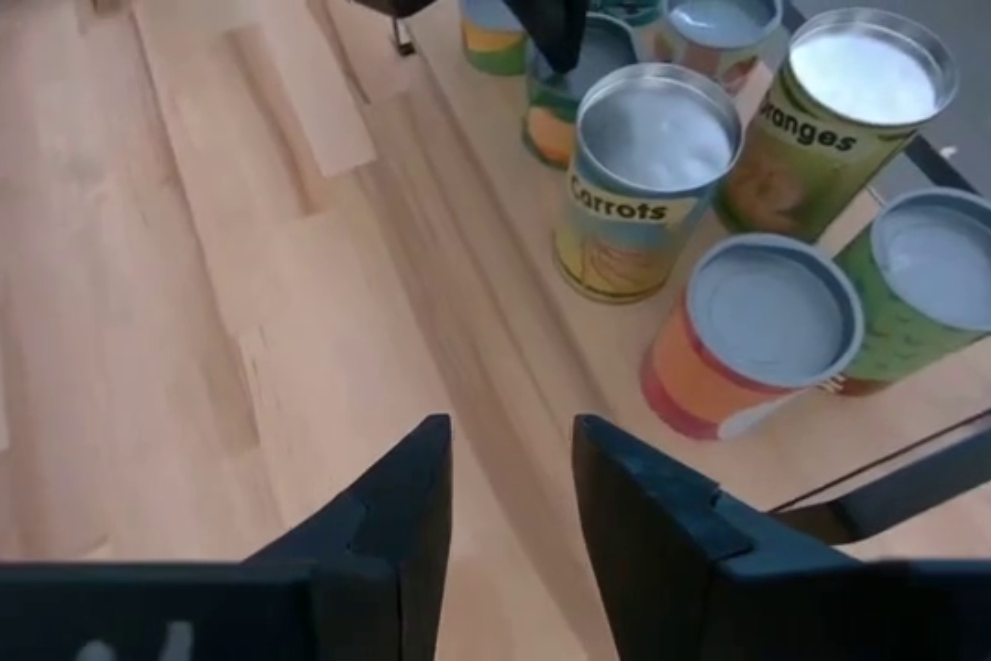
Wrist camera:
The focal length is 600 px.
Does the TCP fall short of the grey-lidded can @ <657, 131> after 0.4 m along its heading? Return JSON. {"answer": false}
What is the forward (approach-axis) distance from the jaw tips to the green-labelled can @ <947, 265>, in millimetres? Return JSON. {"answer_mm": 140}
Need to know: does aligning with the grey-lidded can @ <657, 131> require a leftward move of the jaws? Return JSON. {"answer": false}
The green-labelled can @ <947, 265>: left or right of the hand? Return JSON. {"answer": "right"}
